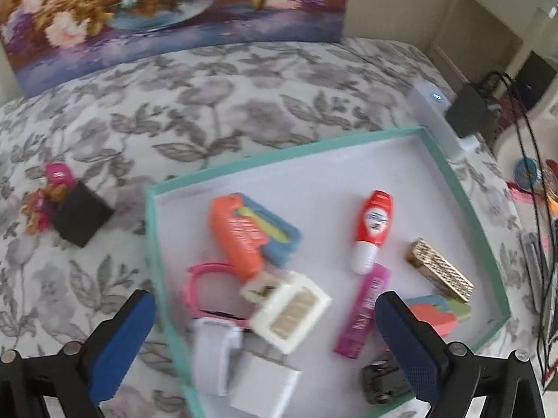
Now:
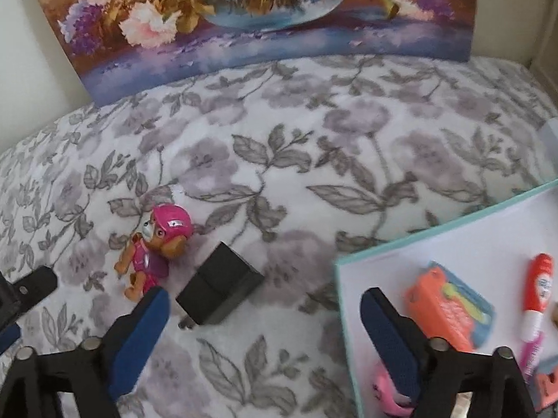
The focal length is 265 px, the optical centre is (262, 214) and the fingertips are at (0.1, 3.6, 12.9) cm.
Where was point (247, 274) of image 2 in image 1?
[96, 206]
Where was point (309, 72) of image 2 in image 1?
[181, 62]
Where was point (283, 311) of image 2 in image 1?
[123, 234]
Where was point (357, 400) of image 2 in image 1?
[160, 303]
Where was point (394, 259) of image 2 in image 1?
[209, 193]
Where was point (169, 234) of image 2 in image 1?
[55, 183]
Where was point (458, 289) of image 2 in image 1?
[255, 211]
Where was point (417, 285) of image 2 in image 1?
[211, 205]
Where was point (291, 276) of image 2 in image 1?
[131, 208]
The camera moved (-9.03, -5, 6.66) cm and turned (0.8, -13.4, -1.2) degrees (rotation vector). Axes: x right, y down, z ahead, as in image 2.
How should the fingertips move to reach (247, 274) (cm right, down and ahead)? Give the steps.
Match in image 1: (96, 206)
Lens distortion: too large to triangulate
Estimated depth ≈ 15.9 cm
Right of the camera = (x - centre x) × depth / focal length = (247 - 262) × 15.9 / 265 = -0.9 cm
Down from the camera = (y - centre y) × depth / focal length = (274 - 214) × 15.9 / 265 = 3.6 cm
From the fingertips = (right, down, depth) - fingertips = (-0.9, 3.6, 15.9) - (0.1, 3.6, 12.9) = (-1.0, 0.0, 3.0) cm
If I closed now, would that point be between the fingertips? no
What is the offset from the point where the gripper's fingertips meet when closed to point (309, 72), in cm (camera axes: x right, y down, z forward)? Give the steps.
Match in image 1: (181, 62)
Lens distortion: too large to triangulate
Estimated depth ≈ 28.4 cm
Right of the camera ≈ 5.7 cm
Down from the camera ≈ -17.1 cm
From the fingertips = (right, down, depth) - fingertips = (5.7, -17.1, 28.4) - (0.1, 3.6, 12.9) = (5.6, -20.7, 15.5) cm
If I closed now, would that point be between the fingertips? no
